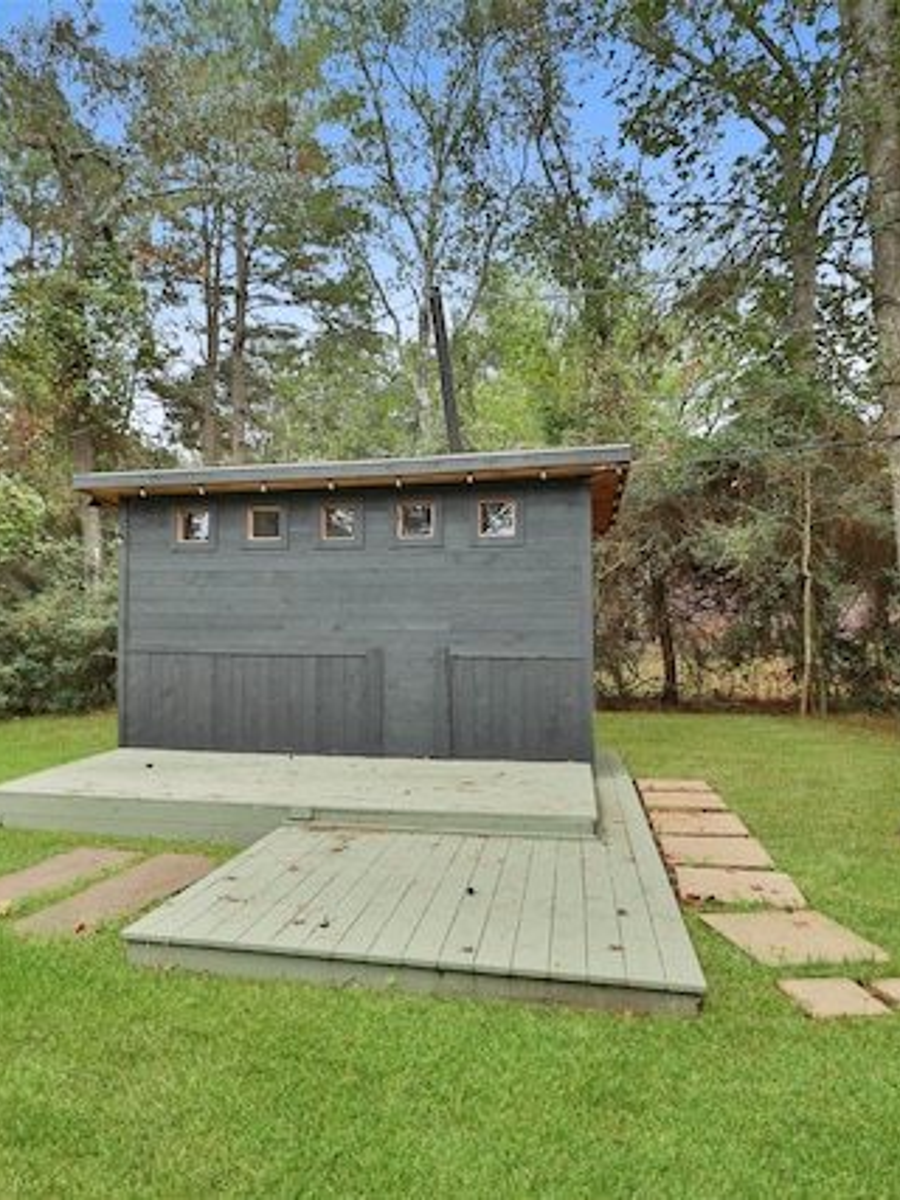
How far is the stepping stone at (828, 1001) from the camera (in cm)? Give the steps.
Opposite edges: (778, 982), (891, 1011)
Real size ≈ 37.6 cm
Size in pixels = √((891 − 778)² + (1011 − 982)²) = 117 px
Focal length ≈ 850 px
Depth = focal length × real size ÷ size in pixels = 850 × 37.6 ÷ 117 = 273.2 cm
